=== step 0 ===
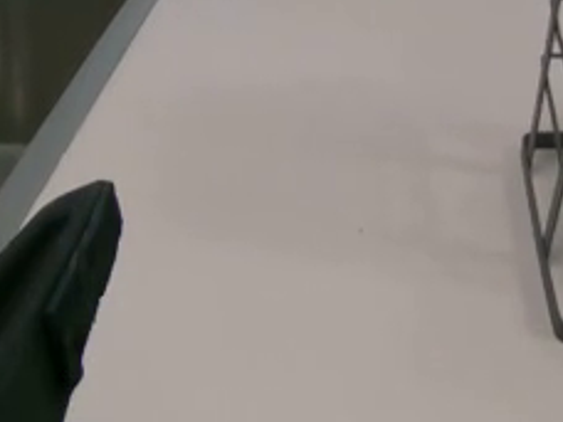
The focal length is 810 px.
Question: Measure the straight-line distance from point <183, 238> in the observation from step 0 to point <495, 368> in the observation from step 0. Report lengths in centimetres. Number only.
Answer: 17.5

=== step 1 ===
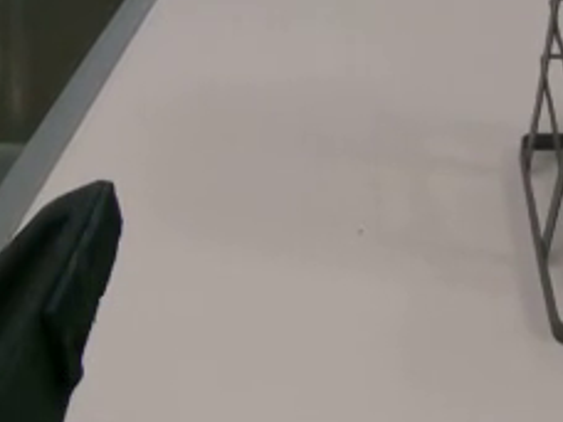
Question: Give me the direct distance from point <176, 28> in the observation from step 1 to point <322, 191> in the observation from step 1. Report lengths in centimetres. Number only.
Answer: 22.0

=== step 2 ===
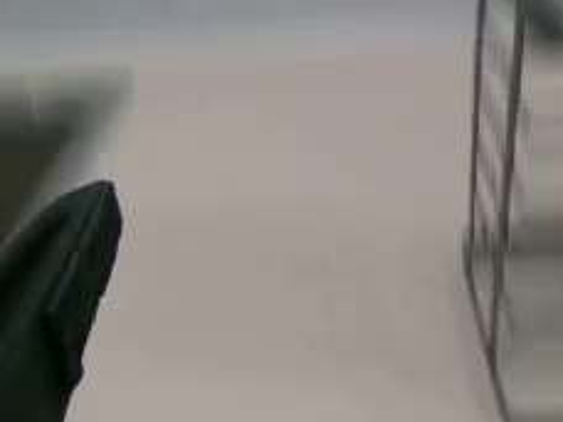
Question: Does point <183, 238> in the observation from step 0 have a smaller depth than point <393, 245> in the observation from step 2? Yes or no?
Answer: yes

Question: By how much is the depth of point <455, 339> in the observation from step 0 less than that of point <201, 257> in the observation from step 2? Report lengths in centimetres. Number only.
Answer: 15.8

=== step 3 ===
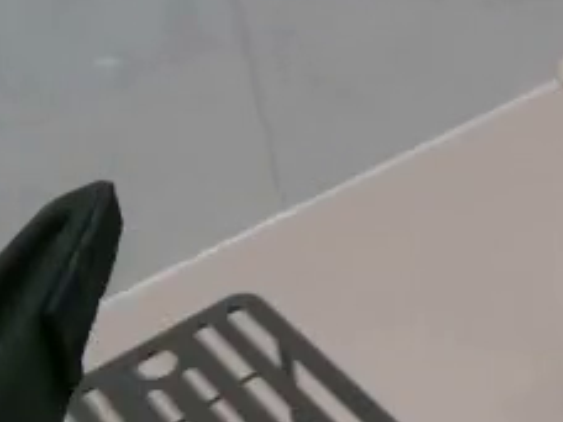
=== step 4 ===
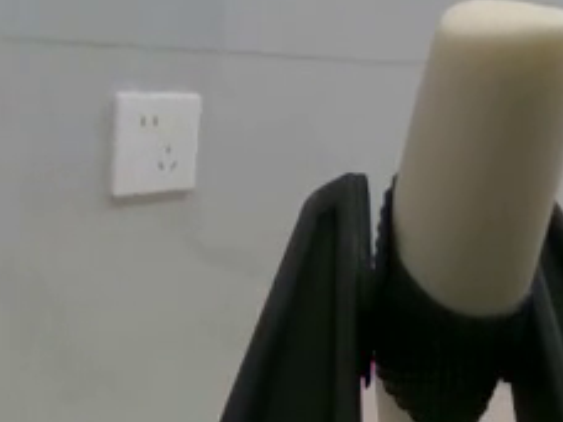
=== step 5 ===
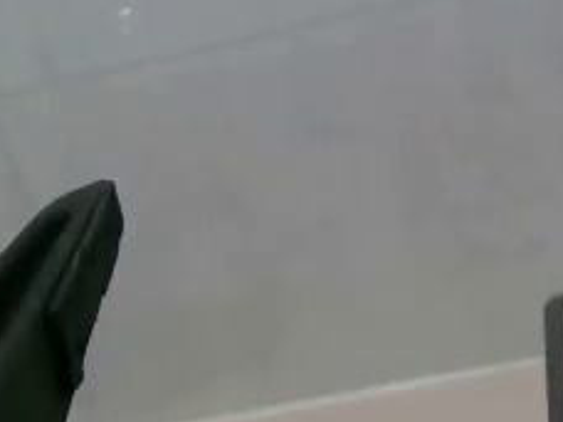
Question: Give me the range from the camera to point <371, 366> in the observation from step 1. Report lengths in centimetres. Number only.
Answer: 35.4

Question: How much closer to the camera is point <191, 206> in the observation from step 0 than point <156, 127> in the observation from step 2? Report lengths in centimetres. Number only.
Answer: 23.1

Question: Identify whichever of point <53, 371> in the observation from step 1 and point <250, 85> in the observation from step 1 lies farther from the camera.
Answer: point <250, 85> in the observation from step 1

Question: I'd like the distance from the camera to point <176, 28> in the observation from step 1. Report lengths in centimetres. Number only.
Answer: 60.6

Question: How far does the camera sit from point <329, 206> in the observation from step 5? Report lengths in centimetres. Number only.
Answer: 83.9

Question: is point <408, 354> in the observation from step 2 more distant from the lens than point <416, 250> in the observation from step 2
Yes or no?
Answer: no

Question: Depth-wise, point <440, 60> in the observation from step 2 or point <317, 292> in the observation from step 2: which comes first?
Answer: point <317, 292> in the observation from step 2

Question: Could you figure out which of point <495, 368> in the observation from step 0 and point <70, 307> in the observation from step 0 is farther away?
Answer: point <495, 368> in the observation from step 0

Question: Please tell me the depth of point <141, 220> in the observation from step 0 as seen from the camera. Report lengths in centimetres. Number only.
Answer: 44.4

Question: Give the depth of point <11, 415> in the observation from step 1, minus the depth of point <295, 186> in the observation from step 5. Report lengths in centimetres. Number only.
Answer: -74.4

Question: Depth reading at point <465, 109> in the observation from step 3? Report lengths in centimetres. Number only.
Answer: 104.6

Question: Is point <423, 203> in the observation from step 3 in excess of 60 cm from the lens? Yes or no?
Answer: yes

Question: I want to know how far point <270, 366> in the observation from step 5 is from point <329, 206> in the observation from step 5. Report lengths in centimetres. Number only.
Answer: 19.2

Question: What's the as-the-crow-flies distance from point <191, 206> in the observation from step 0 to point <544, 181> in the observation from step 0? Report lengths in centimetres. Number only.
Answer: 19.6

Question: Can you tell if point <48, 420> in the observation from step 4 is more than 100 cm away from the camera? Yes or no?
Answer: no

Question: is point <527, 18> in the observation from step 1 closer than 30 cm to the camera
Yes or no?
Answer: no

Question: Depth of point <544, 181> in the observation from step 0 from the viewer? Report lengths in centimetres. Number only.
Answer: 43.9

